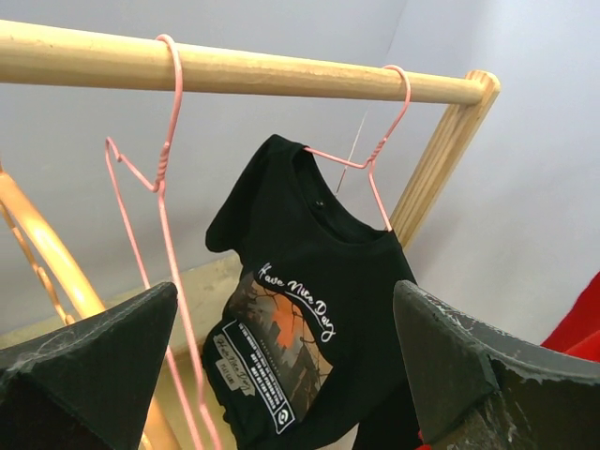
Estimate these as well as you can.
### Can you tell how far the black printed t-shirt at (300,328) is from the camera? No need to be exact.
50 centimeters

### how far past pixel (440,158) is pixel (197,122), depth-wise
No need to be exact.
14 centimeters

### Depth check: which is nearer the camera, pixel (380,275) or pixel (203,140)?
pixel (380,275)

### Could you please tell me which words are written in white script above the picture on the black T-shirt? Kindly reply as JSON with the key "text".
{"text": "Have Nice Day"}

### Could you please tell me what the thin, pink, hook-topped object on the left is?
A wire clothes hanger

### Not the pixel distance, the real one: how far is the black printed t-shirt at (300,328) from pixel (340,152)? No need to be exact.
60 centimeters

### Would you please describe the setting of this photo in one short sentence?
It shows a wooden clothes rail indoors, in front of a plain, pale wall.

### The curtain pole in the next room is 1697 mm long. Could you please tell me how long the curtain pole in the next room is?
1697 mm

